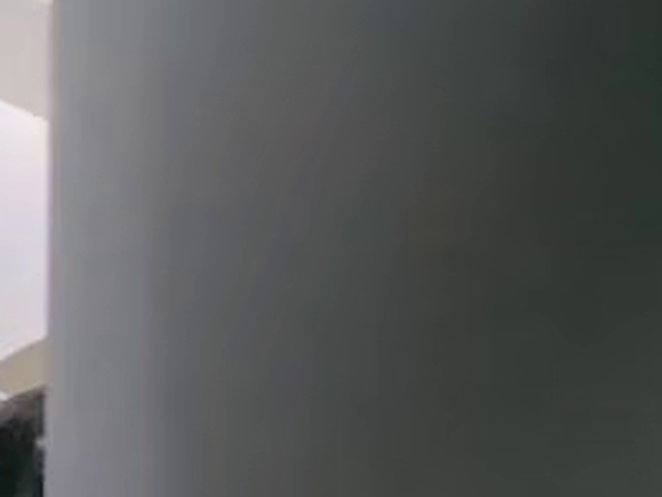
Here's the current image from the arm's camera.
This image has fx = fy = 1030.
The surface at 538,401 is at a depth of 2.0 inches.
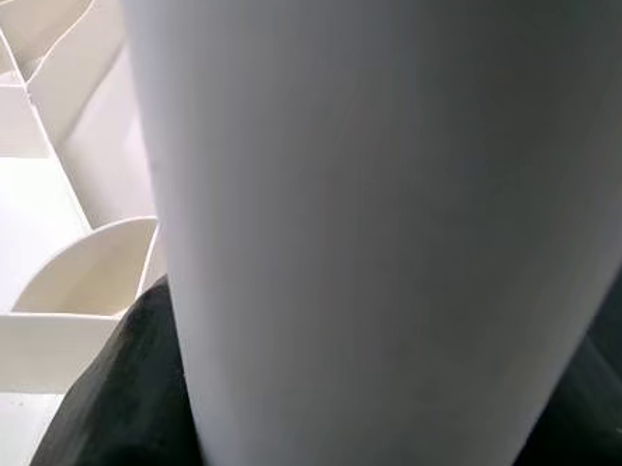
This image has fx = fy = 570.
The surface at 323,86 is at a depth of 1.7 inches.
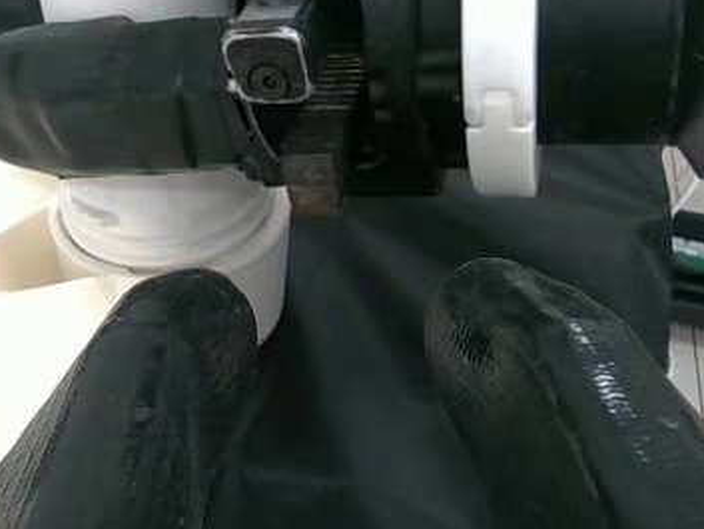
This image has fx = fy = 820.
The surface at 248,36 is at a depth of 4.0 inches.
